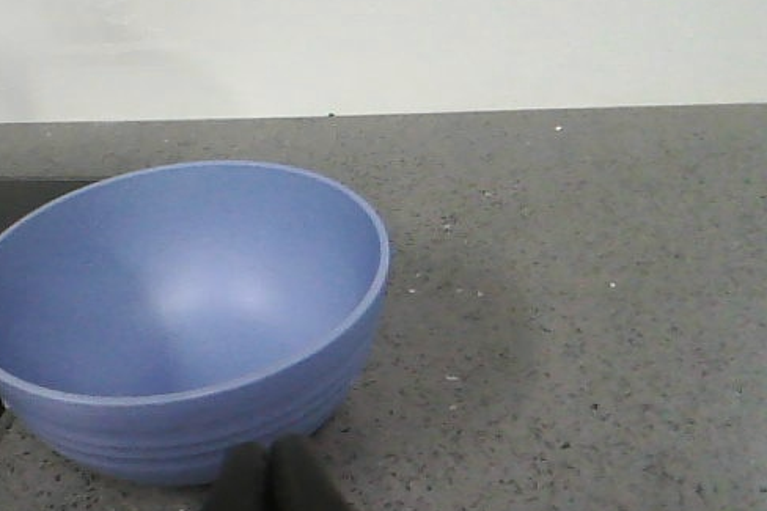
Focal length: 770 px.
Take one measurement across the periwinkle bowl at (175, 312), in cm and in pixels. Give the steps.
True size ≈ 13.8 cm
Edge pixels: (4, 402), (380, 219)
Apparent size = √((380 - 4)² + (402 - 219)²) = 418 px
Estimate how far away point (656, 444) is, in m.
0.27
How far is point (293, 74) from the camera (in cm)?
54.3
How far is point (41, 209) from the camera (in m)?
0.30
